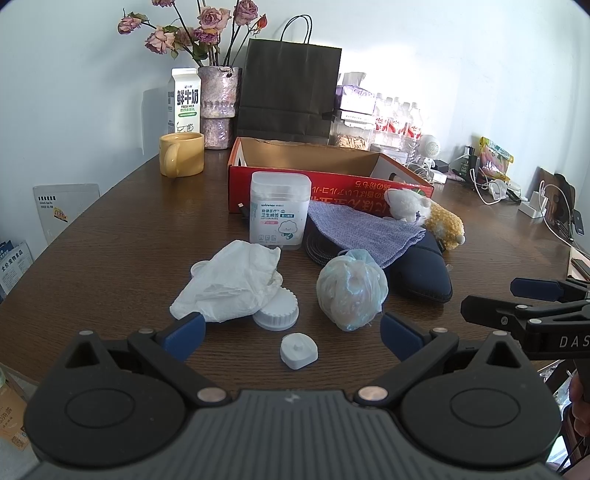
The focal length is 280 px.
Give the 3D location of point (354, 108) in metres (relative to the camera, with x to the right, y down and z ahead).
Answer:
(0.164, -0.367, 0.655)

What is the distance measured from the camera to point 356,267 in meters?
0.218

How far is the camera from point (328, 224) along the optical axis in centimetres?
33.0

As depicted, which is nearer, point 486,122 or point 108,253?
point 108,253

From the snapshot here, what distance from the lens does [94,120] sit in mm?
716

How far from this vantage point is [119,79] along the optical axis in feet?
2.162

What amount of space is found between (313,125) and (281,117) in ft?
0.296

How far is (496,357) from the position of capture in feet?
0.237

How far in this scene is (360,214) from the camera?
367 millimetres

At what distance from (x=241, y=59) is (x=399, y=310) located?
777mm

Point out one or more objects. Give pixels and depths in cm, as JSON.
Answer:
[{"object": "knotted plastic bag", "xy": [350, 288], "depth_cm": 20.9}, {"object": "purple cloth pouch", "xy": [369, 231], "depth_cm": 30.7}, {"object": "small white cap", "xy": [299, 351], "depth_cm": 19.6}, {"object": "black paper bag", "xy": [288, 100], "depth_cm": 66.5}, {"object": "dark zip case", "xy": [420, 273], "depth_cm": 26.9}, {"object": "milk carton", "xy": [183, 102], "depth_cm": 58.6}]

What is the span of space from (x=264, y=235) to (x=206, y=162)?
39.2 centimetres

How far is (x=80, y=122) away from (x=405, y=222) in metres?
1.086

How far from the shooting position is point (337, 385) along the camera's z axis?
0.601 feet

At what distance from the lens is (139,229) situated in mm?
331

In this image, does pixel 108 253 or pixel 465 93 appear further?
pixel 465 93

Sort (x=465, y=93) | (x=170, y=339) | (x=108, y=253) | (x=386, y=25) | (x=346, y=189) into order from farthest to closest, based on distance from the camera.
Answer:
(x=465, y=93) > (x=386, y=25) > (x=346, y=189) > (x=108, y=253) > (x=170, y=339)

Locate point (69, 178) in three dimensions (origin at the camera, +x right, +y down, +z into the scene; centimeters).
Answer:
(-89.8, -27.2, 81.2)
